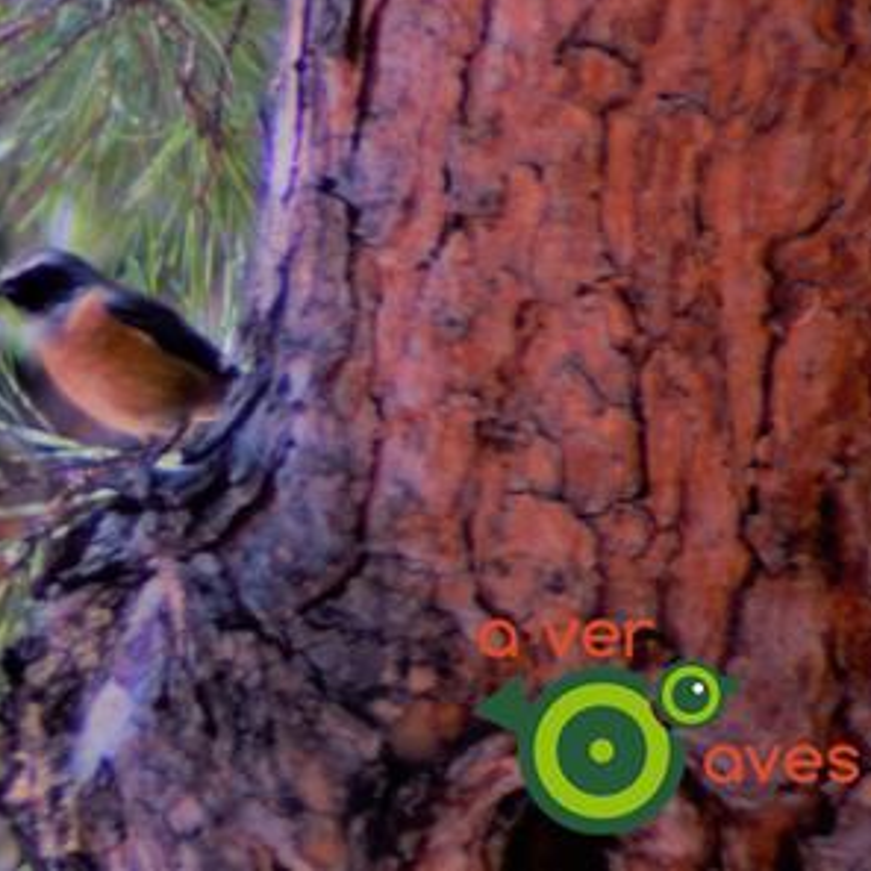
Prompt: Determine the physical width of the bird near <110, 348>. (Unit: centimetres)
Response: 4.7 cm.

Prompt: How far back from the lens is the bird near <110, 348> (centimetres)?
Response: 106.8 cm.

